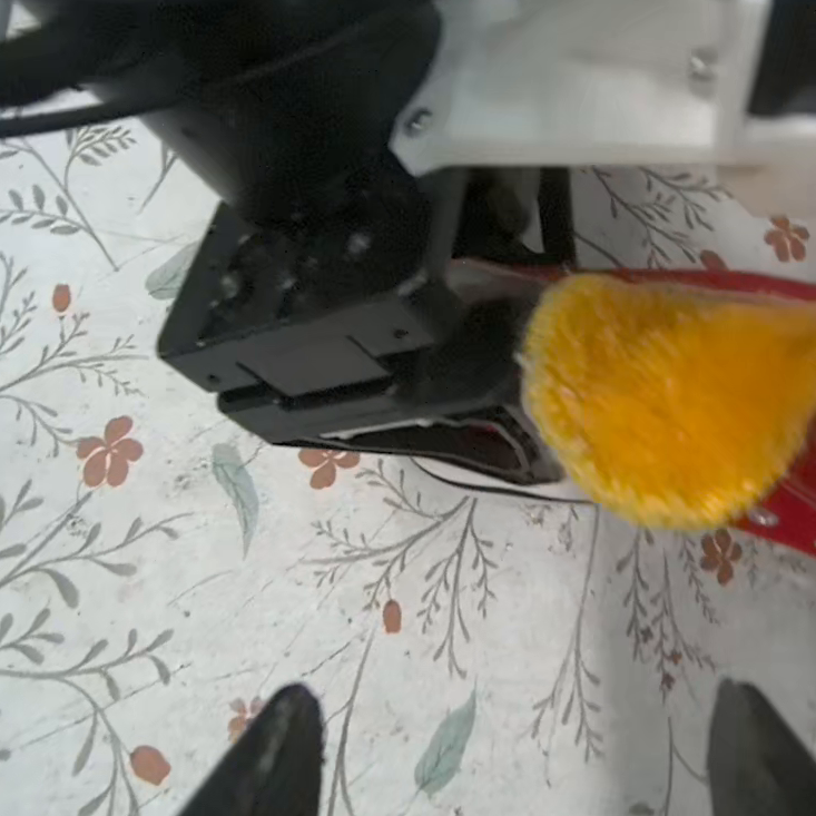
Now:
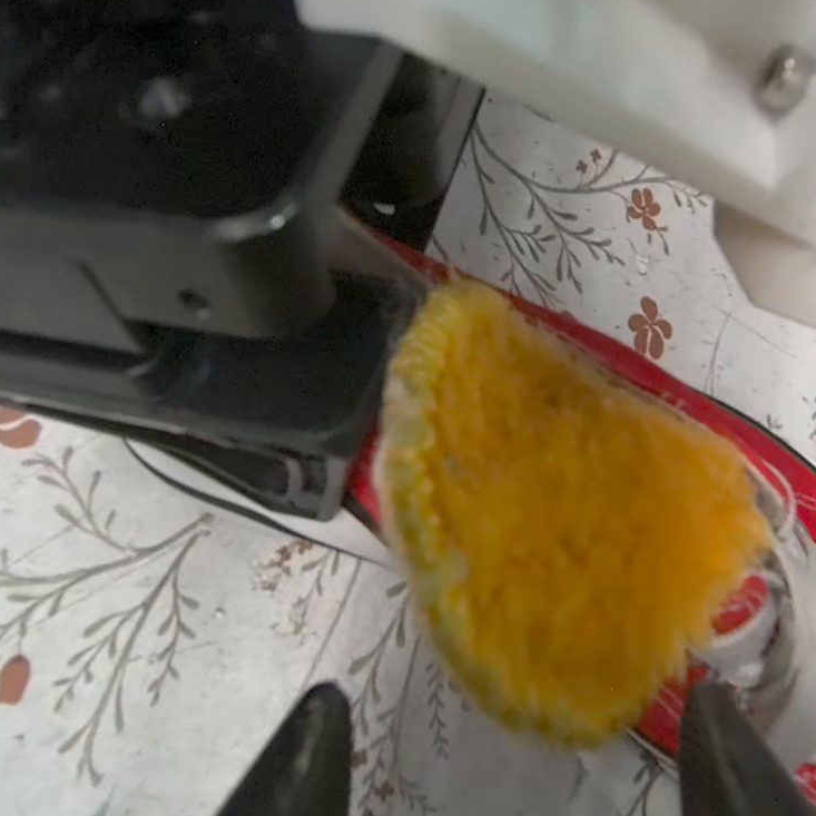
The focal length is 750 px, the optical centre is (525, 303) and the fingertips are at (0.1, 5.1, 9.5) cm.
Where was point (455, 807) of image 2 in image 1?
[739, 662]
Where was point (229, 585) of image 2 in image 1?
[510, 525]
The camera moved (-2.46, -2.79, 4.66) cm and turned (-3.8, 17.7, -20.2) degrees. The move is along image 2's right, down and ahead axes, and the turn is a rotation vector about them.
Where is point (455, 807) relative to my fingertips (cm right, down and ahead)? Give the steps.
In image 1: (739, 662)
Lens distortion: small
Corrected for the turn = (739, 662) rotated by (3.8, -17.7, 20.2) degrees = (382, 608)
Disparity in y = 608 - 807 = -199 px
Pixels from centre = 608 - 303 = 305 px
Depth = (focal length · move down - pixels from centre · move ahead) / disparity = (750 · (-2.79) - 305 · 4.66) / (-199) = (-2092.5 - 1421.3) / (-199) = -3513.8 / (-199) = 17.7 cm
Right of the camera ≈ -1.6 cm
Down from the camera ≈ 11.2 cm
Offset = (right, down, depth) - fingertips = (-1.6, 11.2, 17.7) - (0.1, 5.1, 9.5) = (-1.7, 6.1, 8.2) cm
Between the fingers? no
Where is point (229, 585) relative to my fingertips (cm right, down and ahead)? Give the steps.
In image 1: (510, 525)
Lens distortion: small
Corrected for the turn = (510, 525) rotated by (3.8, -17.7, 20.2) degrees = (203, 424)
Disparity in y = 424 - 585 = -161 px
Pixels from centre = 424 - 303 = 121 px
Depth = (focal length · move down - pixels from centre · move ahead) / disparity = (750 · (-2.79) - 121 · 4.66) / (-161) = (-2092.5 - 563.86) / (-161) = -2656.36 / (-161) = 16.5 cm
Right of the camera ≈ -6.5 cm
Down from the camera ≈ 5.8 cm
Offset = (right, down, depth) - fingertips = (-6.5, 5.8, 16.5) - (0.1, 5.1, 9.5) = (-6.6, 0.7, 7.0) cm
Between the fingers? no
